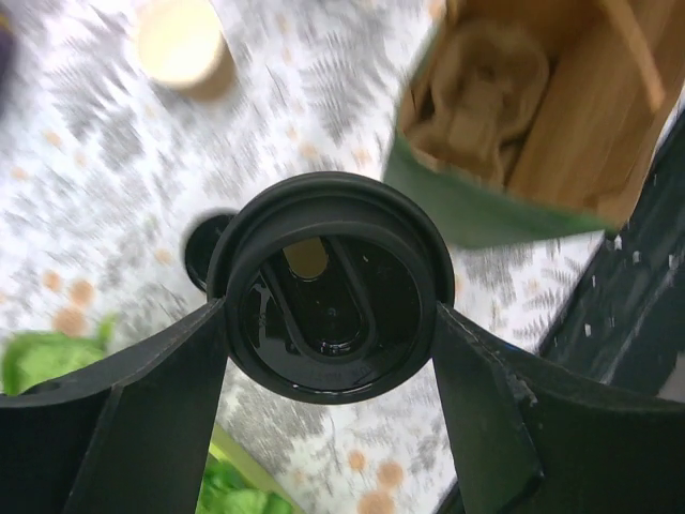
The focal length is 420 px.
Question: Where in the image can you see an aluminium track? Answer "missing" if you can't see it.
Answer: missing

Question: Find the black lid and give the pixel. Answer "missing" if you can't see it.
Answer: (330, 281)

